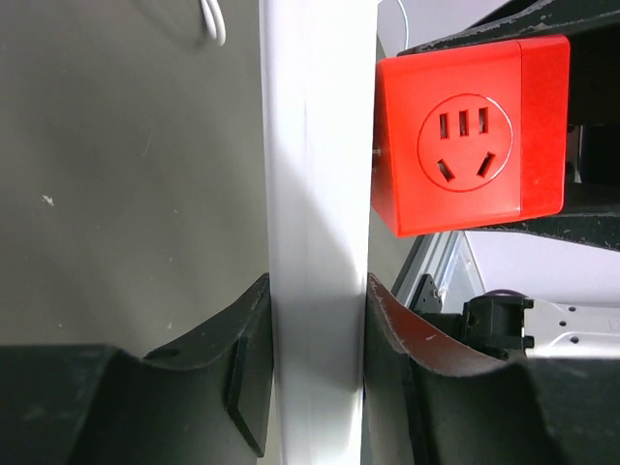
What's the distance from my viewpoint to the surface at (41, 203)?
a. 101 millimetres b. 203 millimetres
b
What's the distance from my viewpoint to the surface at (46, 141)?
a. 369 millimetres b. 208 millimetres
b
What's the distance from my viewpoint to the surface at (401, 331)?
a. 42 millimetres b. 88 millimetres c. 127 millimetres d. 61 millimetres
b
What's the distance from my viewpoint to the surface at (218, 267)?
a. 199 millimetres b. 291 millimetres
b
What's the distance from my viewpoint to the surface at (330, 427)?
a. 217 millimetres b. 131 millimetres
b
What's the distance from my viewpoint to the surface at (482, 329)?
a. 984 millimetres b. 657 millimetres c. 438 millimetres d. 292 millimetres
c
